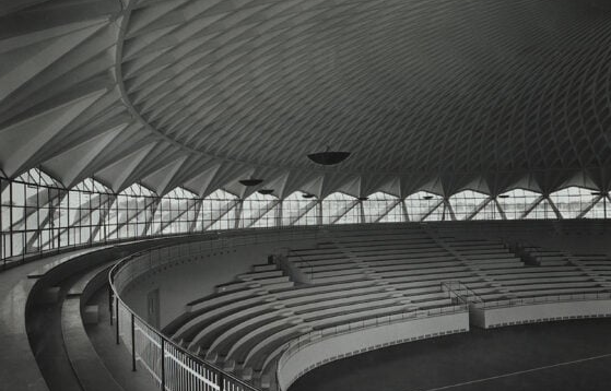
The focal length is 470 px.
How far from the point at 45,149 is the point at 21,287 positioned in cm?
1190

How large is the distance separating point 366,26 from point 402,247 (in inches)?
1000

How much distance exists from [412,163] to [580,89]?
48.3 feet

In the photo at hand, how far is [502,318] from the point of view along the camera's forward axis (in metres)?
32.6

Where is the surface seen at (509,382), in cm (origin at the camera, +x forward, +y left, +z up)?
(2080, -854, -789)

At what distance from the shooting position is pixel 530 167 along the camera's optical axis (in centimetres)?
4945

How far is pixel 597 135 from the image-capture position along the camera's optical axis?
146ft

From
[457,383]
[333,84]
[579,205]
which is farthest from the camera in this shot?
[579,205]

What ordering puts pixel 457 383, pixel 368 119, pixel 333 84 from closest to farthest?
pixel 457 383 < pixel 333 84 < pixel 368 119

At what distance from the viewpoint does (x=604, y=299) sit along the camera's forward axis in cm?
3611

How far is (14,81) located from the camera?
12865 millimetres

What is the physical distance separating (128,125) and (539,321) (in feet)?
98.1

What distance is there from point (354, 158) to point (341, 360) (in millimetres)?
22103

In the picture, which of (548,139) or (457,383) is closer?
(457,383)

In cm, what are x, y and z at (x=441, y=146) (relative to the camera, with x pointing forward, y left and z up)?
(4436, -1239, 453)

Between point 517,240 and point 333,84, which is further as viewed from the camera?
point 517,240

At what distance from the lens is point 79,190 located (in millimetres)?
30584

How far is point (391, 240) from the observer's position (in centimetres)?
4204

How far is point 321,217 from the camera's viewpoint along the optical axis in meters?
54.5

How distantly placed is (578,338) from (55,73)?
3089cm

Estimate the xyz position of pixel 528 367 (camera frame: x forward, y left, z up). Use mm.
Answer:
(23323, -10427, -8105)

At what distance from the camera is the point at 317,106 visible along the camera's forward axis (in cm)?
2887

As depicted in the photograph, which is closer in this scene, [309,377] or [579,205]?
[309,377]
